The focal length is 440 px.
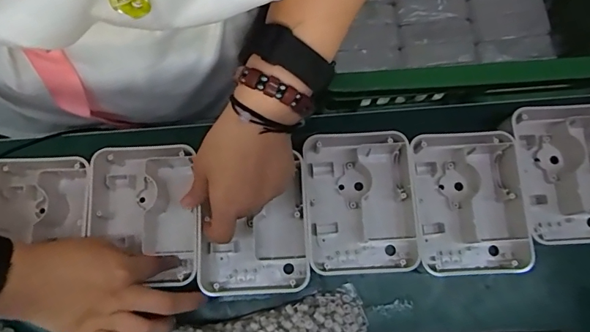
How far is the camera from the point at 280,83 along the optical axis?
0.294 m

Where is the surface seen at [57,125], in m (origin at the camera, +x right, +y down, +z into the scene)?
(-0.240, -0.041, 0.441)

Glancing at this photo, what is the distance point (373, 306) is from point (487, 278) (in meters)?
0.112

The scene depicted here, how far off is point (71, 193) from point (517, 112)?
0.441 m

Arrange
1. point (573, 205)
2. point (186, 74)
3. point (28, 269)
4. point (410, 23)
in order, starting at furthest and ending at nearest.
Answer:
point (410, 23), point (573, 205), point (186, 74), point (28, 269)

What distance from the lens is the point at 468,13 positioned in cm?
76.3

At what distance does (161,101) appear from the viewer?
38.9 centimetres

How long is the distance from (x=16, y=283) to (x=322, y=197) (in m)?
0.259

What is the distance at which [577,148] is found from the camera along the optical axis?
409 mm

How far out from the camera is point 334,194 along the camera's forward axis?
16.95 inches

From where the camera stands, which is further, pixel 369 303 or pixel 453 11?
pixel 453 11

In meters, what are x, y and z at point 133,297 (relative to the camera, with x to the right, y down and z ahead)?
(-0.124, 0.102, 0.337)

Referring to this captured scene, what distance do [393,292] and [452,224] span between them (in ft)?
0.285

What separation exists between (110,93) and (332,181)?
0.216 metres

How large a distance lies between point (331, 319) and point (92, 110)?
10.68 inches

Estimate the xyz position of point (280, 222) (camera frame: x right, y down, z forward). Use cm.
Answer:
(-1.4, 5.6, 43.0)

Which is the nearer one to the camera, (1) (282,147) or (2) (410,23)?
(1) (282,147)

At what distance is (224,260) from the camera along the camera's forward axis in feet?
1.379

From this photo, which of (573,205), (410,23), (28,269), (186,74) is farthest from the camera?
(410,23)

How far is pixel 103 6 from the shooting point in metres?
0.241

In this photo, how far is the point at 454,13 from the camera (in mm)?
767

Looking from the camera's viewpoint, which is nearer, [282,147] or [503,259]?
[282,147]

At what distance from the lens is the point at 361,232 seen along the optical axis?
0.424 m
